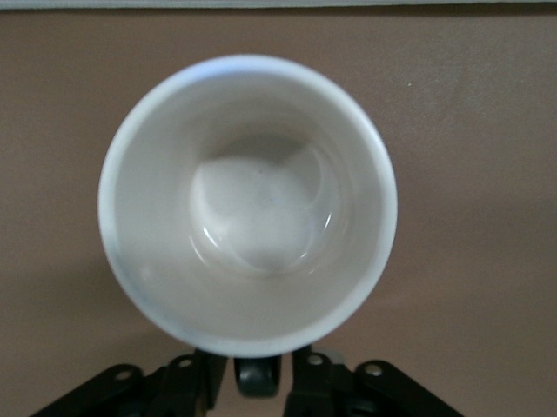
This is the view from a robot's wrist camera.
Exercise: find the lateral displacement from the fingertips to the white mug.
Left 0.006 meters
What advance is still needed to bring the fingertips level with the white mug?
0.029 meters
